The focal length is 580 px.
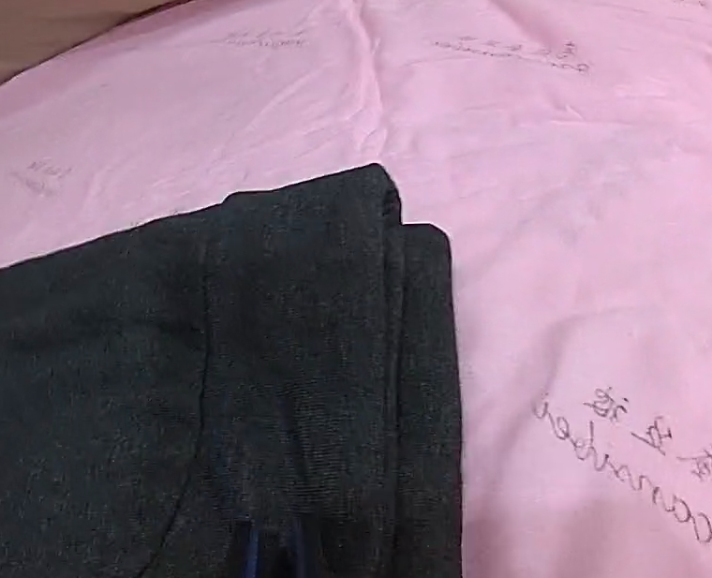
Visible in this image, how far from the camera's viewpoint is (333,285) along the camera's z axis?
0.157 m

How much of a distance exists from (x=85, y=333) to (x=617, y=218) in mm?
202

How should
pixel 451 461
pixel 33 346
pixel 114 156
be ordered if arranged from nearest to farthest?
pixel 451 461 → pixel 33 346 → pixel 114 156

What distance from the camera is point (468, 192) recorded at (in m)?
0.241

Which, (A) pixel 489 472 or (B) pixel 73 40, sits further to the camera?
(B) pixel 73 40

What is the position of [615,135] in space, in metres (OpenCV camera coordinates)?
(0.125, -0.078, 0.254)

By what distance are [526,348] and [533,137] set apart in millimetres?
130

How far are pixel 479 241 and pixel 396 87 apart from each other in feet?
0.464

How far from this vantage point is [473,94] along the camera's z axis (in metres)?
0.299

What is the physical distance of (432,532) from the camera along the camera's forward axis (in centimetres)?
12.5

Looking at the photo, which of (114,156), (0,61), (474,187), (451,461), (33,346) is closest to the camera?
(451,461)

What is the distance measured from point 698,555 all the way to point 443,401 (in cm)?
8.1

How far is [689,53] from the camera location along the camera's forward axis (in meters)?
0.307

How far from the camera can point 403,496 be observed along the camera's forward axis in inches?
5.11

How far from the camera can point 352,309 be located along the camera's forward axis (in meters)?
0.153

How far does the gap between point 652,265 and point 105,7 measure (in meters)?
0.566

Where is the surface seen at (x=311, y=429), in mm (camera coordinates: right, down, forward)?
(-10, 33, 135)

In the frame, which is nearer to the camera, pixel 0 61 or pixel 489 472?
pixel 489 472

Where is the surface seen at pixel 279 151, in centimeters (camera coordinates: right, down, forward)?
(-3.8, -7.3, 29.5)

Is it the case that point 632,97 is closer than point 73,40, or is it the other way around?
point 632,97

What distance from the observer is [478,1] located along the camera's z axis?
391 mm

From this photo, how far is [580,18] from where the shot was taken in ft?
1.147

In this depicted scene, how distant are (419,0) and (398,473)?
1.289 ft
